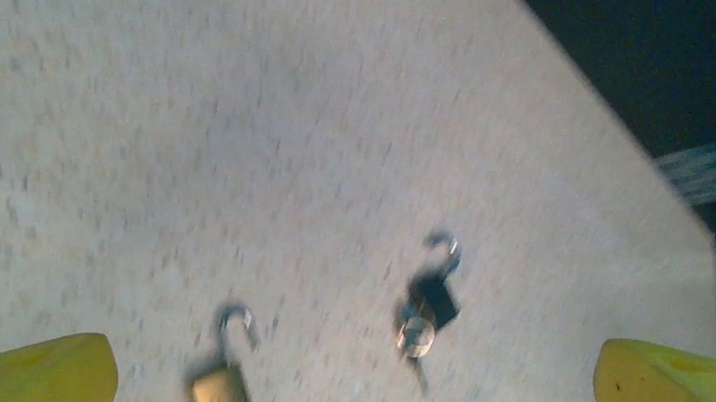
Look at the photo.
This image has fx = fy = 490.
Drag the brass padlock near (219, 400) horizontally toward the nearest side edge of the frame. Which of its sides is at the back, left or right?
right

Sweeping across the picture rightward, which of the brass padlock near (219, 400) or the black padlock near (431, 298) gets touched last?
the black padlock

